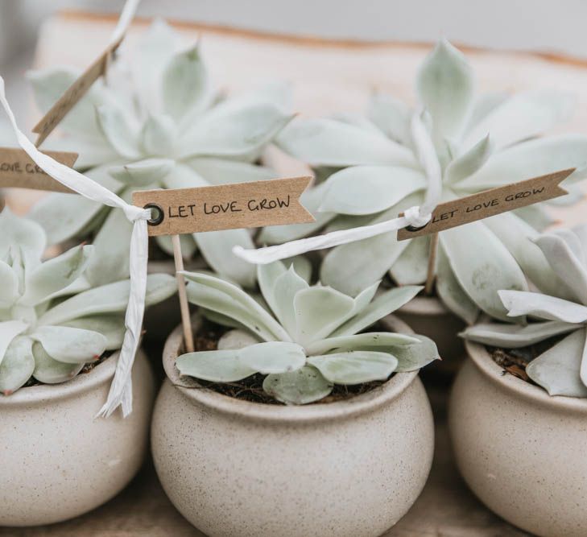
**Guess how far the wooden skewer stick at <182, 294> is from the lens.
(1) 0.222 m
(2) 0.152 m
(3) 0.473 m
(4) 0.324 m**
4

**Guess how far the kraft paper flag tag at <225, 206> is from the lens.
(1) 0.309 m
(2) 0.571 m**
1

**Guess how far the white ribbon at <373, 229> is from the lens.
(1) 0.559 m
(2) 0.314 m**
2

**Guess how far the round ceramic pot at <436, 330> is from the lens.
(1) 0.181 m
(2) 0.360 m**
2

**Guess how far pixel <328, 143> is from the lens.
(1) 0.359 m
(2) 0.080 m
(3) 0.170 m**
1

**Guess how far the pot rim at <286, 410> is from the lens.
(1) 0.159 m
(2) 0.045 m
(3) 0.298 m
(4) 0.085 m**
3

